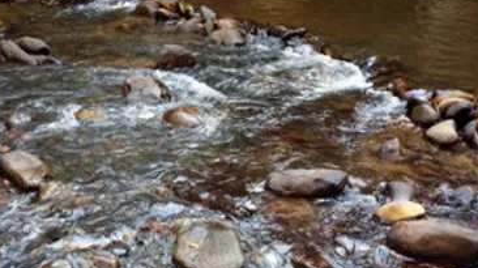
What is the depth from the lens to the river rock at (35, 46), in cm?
627.0
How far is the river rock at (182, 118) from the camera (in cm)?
495.3
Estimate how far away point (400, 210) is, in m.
3.66
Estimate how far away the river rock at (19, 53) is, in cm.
609.4
